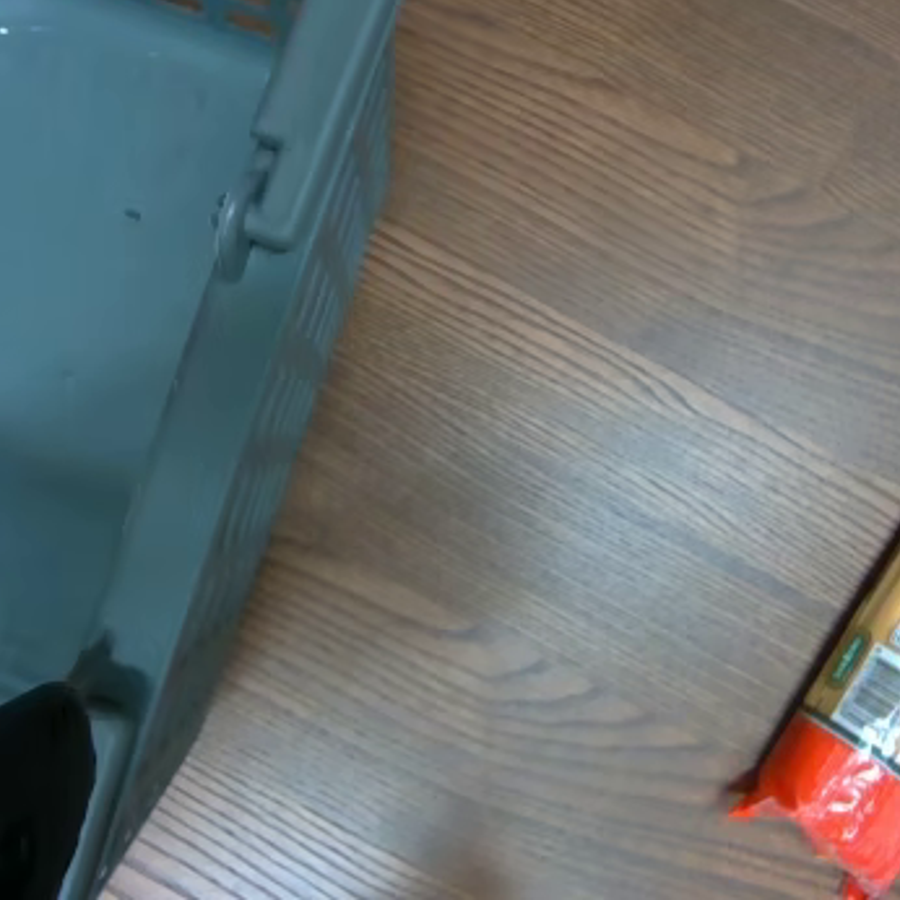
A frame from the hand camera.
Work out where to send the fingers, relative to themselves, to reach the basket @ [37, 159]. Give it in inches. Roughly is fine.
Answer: Should be 9 inches left, 0 inches up and 14 inches forward.
